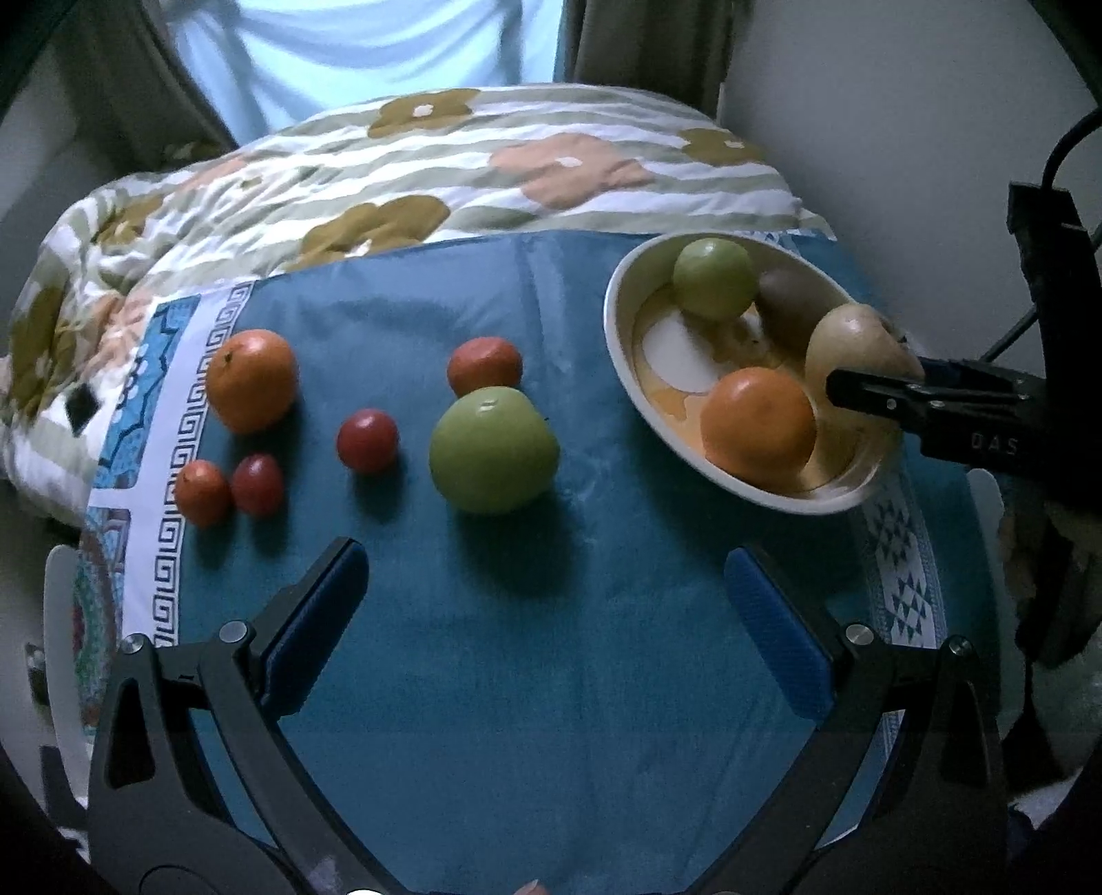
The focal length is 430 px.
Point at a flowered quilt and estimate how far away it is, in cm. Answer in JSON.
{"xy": [419, 169], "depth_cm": 66.3}
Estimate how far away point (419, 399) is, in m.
0.226
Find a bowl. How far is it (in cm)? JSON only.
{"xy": [667, 359], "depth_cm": 23.6}
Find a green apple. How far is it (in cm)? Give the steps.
Pixel: (491, 449)
Endpoints: (439, 491), (540, 415)
Size in the image = √((540 - 439)² + (491 - 415)²) = 126 px
Actual size ≈ 5.2 cm
Distance from the camera = focal length × actual size / size in the image = 430 × 5.2 / 126 = 17.7 cm
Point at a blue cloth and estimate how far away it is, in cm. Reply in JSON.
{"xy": [545, 691], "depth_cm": 15.6}
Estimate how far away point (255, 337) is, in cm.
18.9
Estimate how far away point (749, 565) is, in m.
0.094
